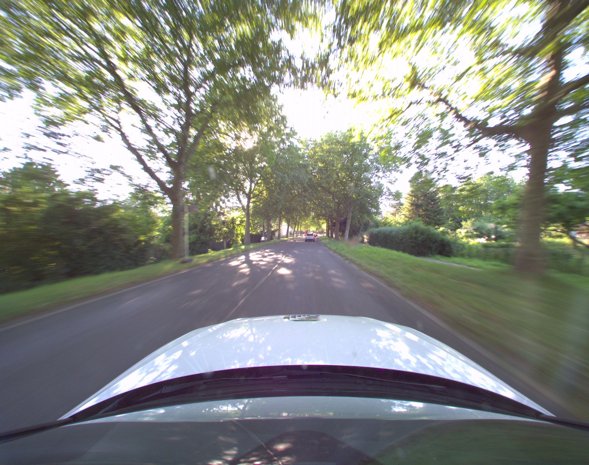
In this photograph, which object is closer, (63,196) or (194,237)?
(63,196)

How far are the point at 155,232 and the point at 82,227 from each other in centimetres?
1031

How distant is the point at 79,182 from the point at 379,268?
13.8m

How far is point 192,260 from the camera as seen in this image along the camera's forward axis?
11401mm

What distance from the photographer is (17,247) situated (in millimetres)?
11312

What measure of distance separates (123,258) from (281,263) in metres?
12.1

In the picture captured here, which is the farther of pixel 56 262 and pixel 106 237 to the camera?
pixel 106 237

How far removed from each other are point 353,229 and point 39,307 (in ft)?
173

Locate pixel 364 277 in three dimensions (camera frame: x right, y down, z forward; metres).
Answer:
(2.23, 1.54, 7.51)

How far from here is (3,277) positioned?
10.5m

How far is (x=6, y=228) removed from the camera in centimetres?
1036

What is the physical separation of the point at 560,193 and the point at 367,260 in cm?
1774

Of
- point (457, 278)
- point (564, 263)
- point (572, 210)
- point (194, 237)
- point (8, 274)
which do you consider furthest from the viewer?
point (194, 237)

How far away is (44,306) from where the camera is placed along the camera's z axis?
449cm

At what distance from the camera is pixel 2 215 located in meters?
10.1

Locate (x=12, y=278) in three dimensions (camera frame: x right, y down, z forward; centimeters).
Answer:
(-1316, 212, 1013)

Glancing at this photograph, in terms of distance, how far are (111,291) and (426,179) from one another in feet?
50.0

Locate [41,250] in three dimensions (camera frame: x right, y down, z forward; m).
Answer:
(-12.75, 0.92, 10.94)

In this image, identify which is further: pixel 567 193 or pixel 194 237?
pixel 194 237

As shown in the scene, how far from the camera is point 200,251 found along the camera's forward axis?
26822 mm

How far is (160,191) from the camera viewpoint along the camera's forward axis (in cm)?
1535

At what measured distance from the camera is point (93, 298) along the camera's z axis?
17.5 feet

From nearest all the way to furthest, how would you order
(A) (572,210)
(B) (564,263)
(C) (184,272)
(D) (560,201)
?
(C) (184,272)
(B) (564,263)
(A) (572,210)
(D) (560,201)
